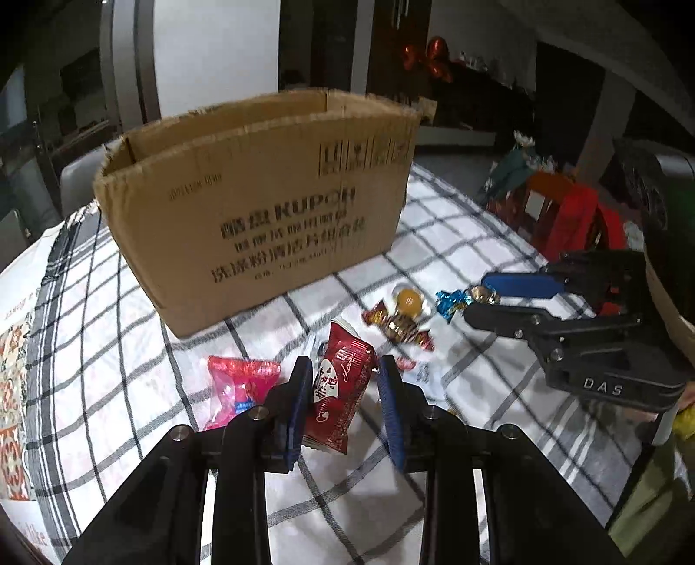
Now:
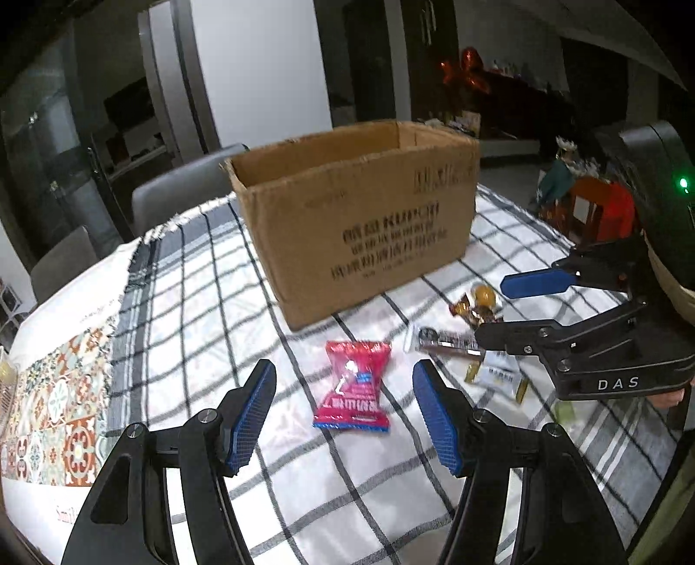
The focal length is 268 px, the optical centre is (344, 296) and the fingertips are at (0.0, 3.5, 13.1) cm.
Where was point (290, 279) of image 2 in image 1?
[162, 283]
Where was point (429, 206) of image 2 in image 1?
[341, 191]
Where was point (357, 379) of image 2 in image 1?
[236, 409]
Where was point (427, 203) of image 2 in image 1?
[338, 188]
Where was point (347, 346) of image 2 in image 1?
[230, 364]
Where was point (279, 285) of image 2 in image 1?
[152, 290]
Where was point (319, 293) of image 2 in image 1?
[202, 296]
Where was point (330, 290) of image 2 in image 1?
[217, 293]
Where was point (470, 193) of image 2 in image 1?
[400, 176]
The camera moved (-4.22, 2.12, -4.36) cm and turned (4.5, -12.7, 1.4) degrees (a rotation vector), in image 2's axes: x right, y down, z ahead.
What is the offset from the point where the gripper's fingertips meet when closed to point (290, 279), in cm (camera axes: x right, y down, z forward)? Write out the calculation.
In image 1: (162, 283)
Lens distortion: too large to triangulate
Depth by eye ≈ 21.8 cm
Right of the camera = (x − centre x) × depth / focal length = (290 − 344) × 21.8 / 268 = -4.4 cm
Down from the camera = (y − centre y) × depth / focal length = (279 − 296) × 21.8 / 268 = -1.4 cm
Offset = (right, down, depth) − fingertips = (-4.4, -1.4, 21.8) − (0.0, 3.5, 13.1) = (-4.4, -4.9, 8.7) cm
Between the fingers? no
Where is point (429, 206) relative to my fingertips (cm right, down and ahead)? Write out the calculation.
In image 1: (341, 191)
Lens distortion: too large to triangulate
Depth by eye ≈ 23.2 cm
Right of the camera ≈ 8.0 cm
Down from the camera ≈ -8.4 cm
Offset = (right, down, depth) − fingertips = (8.0, -8.4, 23.2) − (0.0, 3.5, 13.1) = (8.0, -11.9, 10.1) cm
Between the fingers? no
